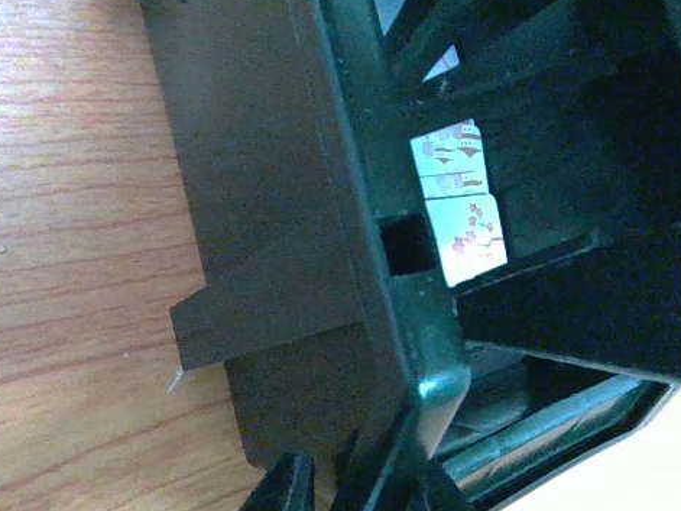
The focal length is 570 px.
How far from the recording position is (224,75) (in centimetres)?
10.3

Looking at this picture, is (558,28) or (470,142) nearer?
(558,28)

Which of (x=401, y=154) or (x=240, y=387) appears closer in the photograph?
(x=401, y=154)

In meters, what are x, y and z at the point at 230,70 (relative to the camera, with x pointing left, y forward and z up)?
(0.019, 0.101, 0.032)

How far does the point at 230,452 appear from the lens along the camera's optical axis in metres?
0.125

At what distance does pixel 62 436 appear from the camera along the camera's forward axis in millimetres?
108

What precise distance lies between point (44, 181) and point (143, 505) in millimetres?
70

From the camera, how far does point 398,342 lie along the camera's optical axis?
61 mm

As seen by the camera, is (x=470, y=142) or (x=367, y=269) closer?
(x=367, y=269)

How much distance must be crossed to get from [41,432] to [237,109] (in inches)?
2.81

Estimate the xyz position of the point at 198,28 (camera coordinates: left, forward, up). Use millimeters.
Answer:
(27, 110, 43)

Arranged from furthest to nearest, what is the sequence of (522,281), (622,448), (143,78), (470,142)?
(622,448) → (470,142) → (143,78) → (522,281)

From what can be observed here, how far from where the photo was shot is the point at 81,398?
0.112m

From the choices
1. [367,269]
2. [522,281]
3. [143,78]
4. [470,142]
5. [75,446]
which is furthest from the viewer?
[470,142]

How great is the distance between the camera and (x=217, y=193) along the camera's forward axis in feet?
0.376

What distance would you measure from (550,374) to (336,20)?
0.113m

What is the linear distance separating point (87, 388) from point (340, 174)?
3.12 inches

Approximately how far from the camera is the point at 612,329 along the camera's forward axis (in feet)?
0.239

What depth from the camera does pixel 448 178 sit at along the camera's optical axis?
0.527ft

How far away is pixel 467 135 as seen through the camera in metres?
0.166

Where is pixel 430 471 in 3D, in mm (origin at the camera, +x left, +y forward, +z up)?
(-13, 79, -31)

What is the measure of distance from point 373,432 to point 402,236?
0.94 inches

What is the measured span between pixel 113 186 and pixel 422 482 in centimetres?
9.3
